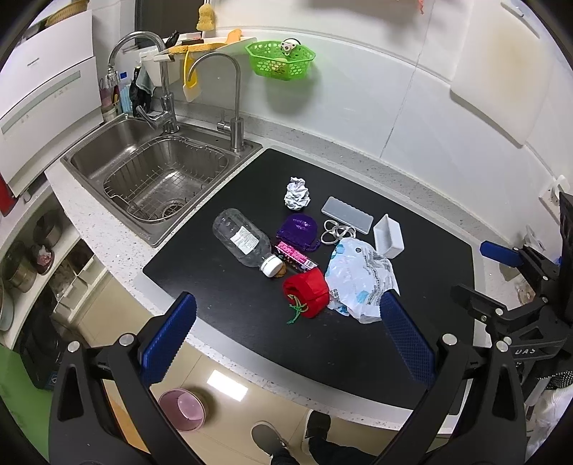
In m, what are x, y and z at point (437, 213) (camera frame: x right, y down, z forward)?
(0.428, -0.052, 0.515)

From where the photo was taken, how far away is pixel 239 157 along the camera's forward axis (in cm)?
54.8

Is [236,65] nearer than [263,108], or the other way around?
[236,65]

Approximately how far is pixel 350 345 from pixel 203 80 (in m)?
0.80

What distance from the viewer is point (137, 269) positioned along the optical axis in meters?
0.32

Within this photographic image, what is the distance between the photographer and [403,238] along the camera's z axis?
1.458ft

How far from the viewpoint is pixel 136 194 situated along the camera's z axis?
577 millimetres

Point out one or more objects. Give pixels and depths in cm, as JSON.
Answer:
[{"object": "steel sink", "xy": [154, 175], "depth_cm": 62.3}, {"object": "red pouch", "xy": [307, 292], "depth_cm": 29.7}, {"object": "white plastic bag", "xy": [360, 279], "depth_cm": 30.0}, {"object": "green basket", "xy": [280, 59], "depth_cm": 35.7}, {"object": "crumpled foil ball", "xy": [296, 193], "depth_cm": 42.4}, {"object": "white box", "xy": [389, 236], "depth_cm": 38.7}]

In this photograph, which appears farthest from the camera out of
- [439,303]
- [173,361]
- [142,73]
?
[173,361]

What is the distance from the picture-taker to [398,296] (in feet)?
0.32

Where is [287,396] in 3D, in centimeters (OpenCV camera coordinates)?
(0.2, 22.8, 24.1)

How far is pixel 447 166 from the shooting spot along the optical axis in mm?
427

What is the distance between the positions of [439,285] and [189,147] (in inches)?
29.45

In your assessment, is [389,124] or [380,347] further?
[389,124]

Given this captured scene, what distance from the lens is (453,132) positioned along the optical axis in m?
0.36

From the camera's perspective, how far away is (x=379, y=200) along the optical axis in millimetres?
511

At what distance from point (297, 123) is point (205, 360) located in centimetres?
109.0
